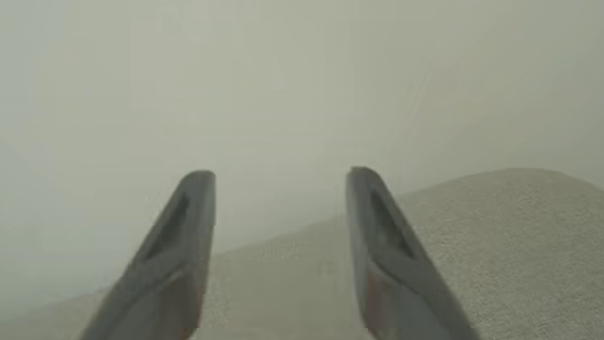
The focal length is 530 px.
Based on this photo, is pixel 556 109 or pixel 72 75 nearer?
pixel 72 75

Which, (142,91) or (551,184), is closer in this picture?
(551,184)

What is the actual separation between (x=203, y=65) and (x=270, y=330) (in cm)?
27.2

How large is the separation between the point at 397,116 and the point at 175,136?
0.226m

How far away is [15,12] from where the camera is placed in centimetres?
45.7

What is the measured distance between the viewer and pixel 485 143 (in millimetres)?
567

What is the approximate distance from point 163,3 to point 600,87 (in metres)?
0.464

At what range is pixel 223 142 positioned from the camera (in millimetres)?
523

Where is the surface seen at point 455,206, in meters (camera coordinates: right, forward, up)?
(0.127, 0.426, -0.031)

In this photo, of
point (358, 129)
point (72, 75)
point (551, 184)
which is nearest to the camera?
point (551, 184)

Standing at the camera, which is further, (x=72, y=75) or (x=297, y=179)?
(x=297, y=179)

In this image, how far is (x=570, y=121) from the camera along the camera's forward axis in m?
0.573

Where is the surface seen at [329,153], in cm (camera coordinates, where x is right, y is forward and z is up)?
(3.0, 54.4, 1.7)

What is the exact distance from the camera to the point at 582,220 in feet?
1.211

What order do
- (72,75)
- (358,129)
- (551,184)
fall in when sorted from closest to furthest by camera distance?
(551,184) < (72,75) < (358,129)

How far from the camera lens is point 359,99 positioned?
0.531 metres

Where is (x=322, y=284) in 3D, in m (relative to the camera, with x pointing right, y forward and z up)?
(0.015, 0.359, -0.080)

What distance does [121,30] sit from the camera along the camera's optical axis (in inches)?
18.69

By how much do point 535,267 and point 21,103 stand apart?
45.2 cm

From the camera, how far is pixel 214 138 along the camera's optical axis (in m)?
0.521

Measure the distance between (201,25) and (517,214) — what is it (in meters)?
0.320

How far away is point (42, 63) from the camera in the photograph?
47.3 centimetres

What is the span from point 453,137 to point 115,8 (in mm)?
360
